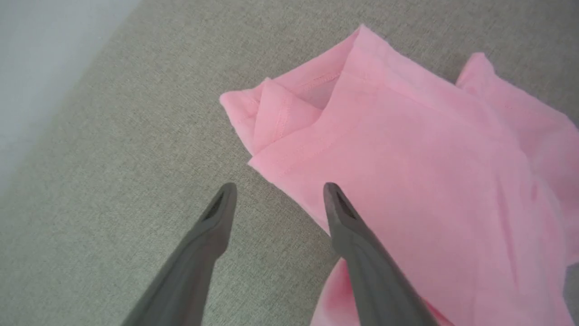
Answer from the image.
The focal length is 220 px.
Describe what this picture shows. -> Two dark gripper fingers are open above a crumpled piece of pink fabric lying on a grey, carpet-like surface.
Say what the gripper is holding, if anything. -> Nothing; its fingers are open
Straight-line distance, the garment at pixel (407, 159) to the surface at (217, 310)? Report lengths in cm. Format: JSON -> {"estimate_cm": 15.6}
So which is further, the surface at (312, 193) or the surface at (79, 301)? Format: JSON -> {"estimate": "surface at (79, 301)"}
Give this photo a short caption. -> Crumpled pink cloth on grey surface
